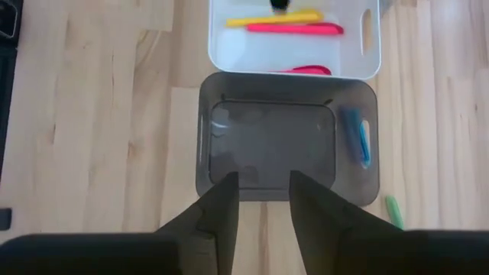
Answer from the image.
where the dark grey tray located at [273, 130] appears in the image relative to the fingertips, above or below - above
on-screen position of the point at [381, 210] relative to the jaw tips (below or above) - below
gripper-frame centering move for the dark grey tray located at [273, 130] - 0.03 m right, then 0.05 m down
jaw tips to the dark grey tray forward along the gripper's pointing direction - 0.23 m
